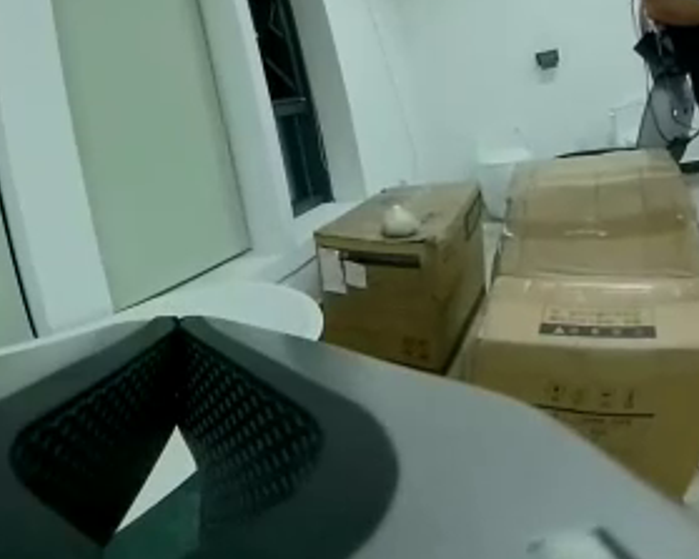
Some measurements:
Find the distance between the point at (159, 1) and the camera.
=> 43.8 inches.
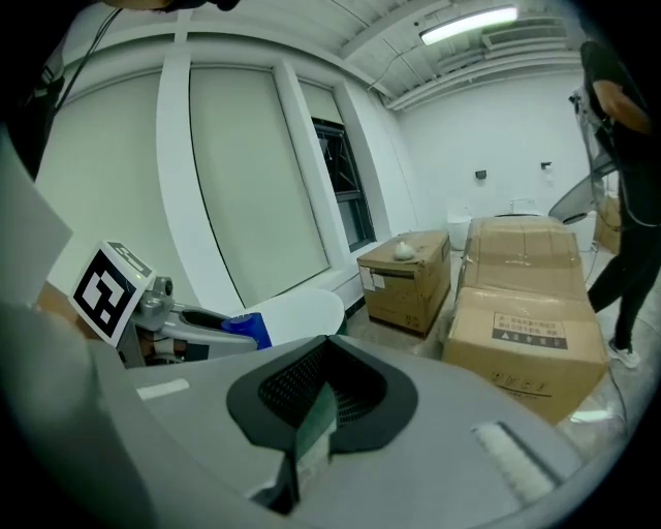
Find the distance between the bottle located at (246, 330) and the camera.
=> 6.2 inches.
